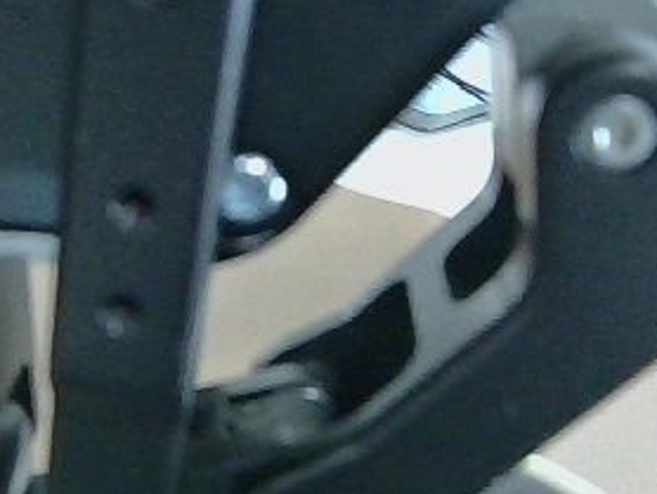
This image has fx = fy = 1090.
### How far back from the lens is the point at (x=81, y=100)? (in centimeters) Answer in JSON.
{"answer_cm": 7.8}

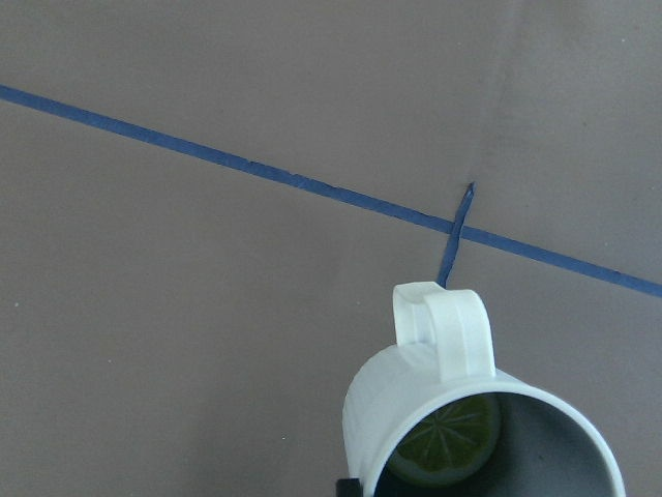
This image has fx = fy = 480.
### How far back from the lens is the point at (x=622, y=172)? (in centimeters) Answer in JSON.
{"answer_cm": 39.3}

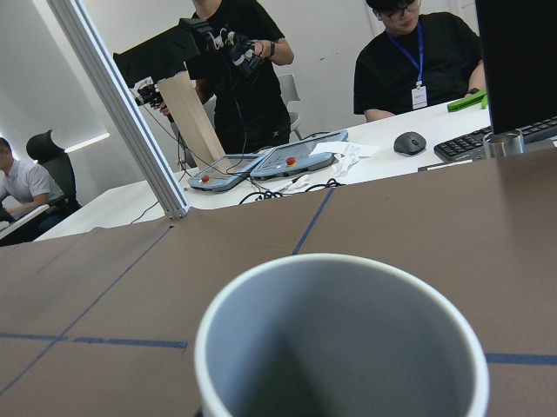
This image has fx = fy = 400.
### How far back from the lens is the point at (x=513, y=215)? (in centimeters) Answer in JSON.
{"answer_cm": 50.6}

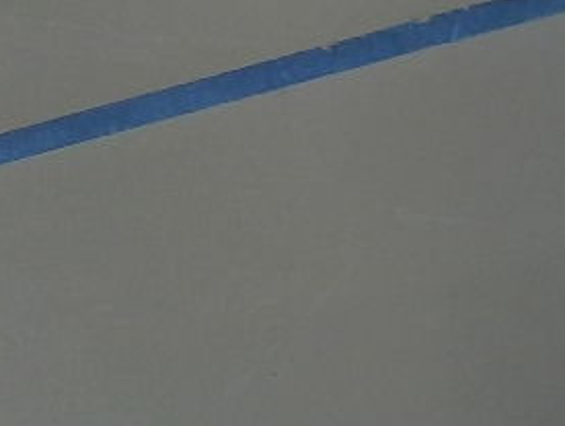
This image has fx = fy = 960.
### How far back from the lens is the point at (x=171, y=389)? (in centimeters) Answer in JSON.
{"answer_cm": 32.6}

